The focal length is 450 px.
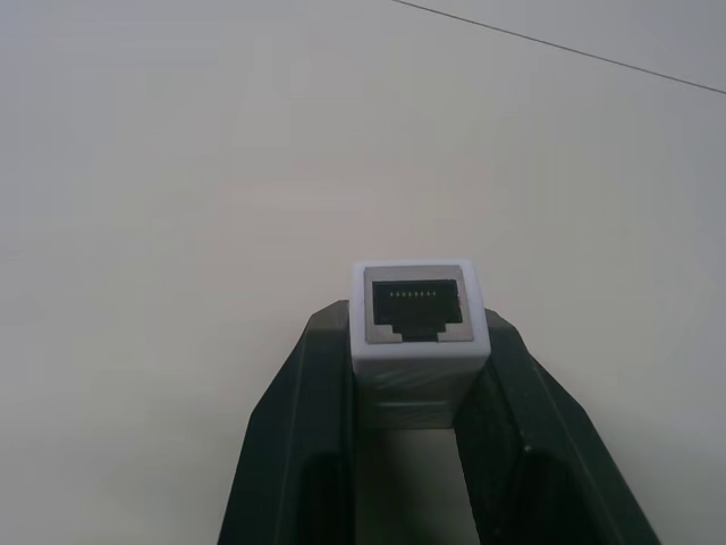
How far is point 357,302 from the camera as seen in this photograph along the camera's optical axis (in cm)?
7.3

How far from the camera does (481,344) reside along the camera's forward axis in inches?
2.68

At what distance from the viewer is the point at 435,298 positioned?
0.238ft

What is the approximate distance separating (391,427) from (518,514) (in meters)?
0.03

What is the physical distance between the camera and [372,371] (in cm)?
7.1

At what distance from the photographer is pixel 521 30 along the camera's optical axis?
0.19 meters

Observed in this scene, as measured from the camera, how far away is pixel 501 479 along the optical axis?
0.204 feet

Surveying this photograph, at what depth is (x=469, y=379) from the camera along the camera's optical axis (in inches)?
2.88

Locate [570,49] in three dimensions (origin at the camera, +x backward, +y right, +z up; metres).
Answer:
(-0.188, 0.088, 0.096)

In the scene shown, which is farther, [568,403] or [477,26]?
[477,26]

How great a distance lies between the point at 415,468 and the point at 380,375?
2.5 cm

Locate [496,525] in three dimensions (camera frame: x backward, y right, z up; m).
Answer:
(-0.065, 0.020, -0.037)

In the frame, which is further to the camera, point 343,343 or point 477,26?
point 477,26

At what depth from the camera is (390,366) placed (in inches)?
2.73

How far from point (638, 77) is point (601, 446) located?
0.572ft

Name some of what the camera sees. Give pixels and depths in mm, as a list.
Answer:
- white coupler (415, 317): 71 mm

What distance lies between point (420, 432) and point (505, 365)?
28mm

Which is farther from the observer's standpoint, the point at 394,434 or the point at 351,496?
the point at 394,434
